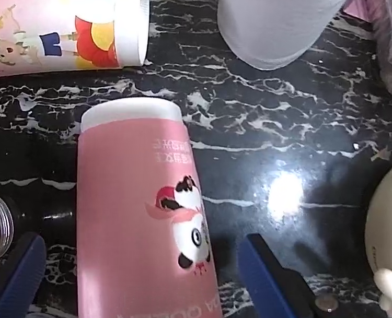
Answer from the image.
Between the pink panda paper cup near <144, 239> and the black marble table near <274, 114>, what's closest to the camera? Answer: the pink panda paper cup
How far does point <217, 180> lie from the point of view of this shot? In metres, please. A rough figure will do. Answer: 0.22m
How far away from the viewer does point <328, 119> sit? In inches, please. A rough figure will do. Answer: 9in
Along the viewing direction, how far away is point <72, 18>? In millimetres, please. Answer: 161mm
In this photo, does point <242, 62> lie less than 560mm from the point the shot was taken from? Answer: yes
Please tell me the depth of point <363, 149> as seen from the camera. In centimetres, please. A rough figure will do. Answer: 22cm
